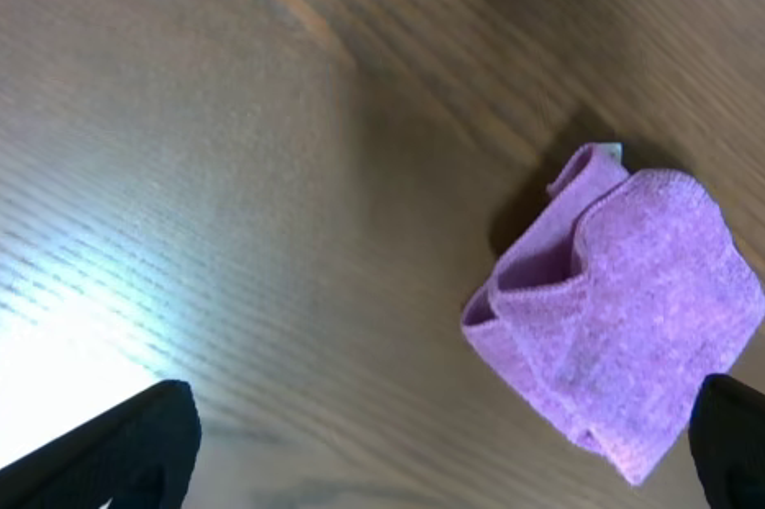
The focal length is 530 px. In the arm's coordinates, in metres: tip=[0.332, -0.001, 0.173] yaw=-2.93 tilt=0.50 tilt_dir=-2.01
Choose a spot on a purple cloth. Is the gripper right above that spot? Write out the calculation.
Purple cloth: pixel (615, 311)
Spot straight below the gripper: (316, 258)
Gap right in the image ≈ 0.153 m
Gap up in the image ≈ -0.029 m
Image right, in the arm's axes = (cos(yaw), sin(yaw)) = (cos(-2.93), sin(-2.93)) = (-0.978, -0.210)
Image up, in the arm's axes = (-sin(yaw), cos(yaw)) = (0.210, -0.978)
Move = gap right * image right + gap up * image up = 0.153 * (-0.978, -0.210) + (-0.029) * (0.210, -0.978) = (-0.156, -0.004) m
Goal = tip + move = (0.332, -0.001) + (-0.156, -0.004) = (0.176, -0.005) m
Length of the move = sqrt((-0.156)^2 + (-0.004)^2) = 0.156 m
Lined up (within 0.02 m)? 0.156 >= 0.02, so no
